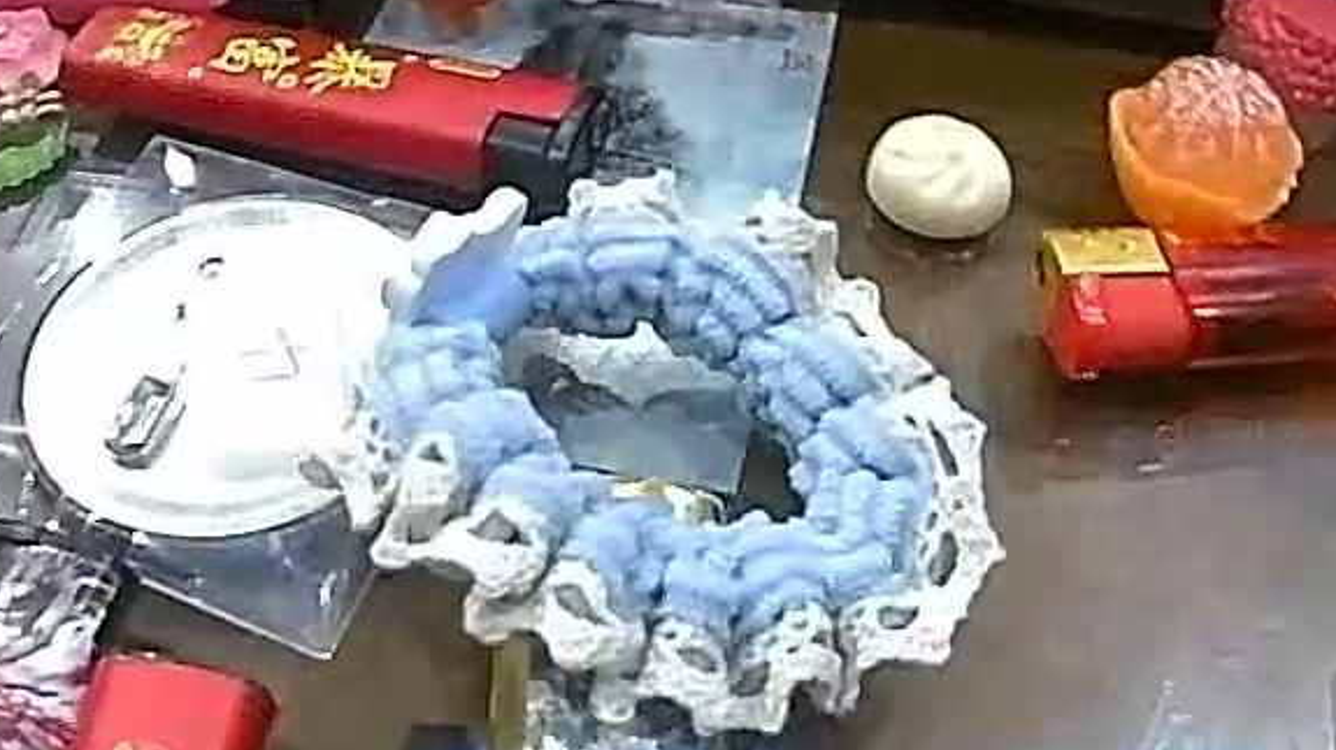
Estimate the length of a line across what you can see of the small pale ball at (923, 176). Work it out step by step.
Physical size ≈ 1.9 cm
Edge pixels: (865, 176), (1009, 176)
Apparent size = 1009 − 865 = 144 px
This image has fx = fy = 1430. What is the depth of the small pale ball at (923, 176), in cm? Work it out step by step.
Depth = focal length × physical size / apparent size = 1430 × 1.9 / 144 = 18.9 cm
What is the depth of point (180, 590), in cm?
14.6
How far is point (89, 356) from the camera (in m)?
0.16
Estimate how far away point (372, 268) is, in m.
0.17
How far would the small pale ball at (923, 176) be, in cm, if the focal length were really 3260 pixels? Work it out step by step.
Depth = focal length × physical size / apparent size = 3260 × 1.9 / 144 = 43.0 cm
